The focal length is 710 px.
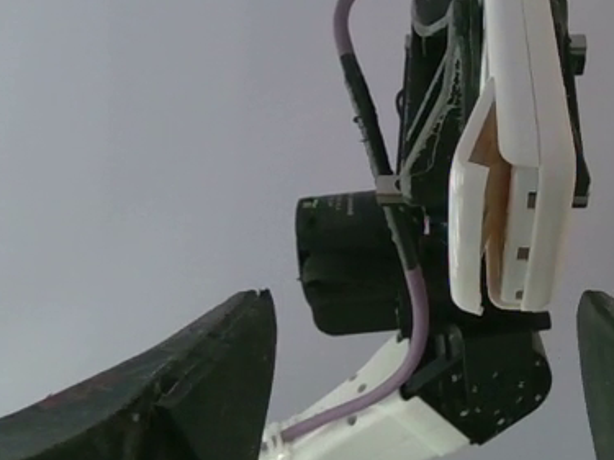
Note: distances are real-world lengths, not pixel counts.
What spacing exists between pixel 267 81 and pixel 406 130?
1.552ft

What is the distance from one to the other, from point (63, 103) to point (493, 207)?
2.202 feet

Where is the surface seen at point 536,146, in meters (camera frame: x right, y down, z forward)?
(0.046, -0.017, 0.136)

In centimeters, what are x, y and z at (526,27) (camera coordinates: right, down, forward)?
(5.2, -4.8, 16.1)

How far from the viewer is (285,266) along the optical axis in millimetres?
769

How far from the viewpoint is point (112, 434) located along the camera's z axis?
8.1 centimetres

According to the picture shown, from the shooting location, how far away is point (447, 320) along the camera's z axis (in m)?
0.355

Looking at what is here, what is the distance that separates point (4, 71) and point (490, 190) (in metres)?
0.700

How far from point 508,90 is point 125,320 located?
69.8 cm

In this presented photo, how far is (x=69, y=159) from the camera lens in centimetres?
76.5

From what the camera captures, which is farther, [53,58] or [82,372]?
[82,372]

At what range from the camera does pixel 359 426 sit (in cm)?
39.6

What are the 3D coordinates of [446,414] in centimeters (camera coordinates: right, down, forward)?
(7.5, 9.9, 37.4)

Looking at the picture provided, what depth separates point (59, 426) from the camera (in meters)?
0.083

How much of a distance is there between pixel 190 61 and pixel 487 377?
0.497 m

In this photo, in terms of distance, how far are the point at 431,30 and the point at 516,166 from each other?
0.443ft

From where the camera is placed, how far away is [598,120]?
0.712m

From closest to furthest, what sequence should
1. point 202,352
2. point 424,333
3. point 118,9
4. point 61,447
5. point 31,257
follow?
point 61,447 → point 202,352 → point 424,333 → point 118,9 → point 31,257

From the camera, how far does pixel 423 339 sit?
13.98 inches

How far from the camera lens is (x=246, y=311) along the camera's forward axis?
130 millimetres

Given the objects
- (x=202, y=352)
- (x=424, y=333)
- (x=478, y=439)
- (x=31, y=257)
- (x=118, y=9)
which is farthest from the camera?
(x=31, y=257)

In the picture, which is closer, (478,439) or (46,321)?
(478,439)
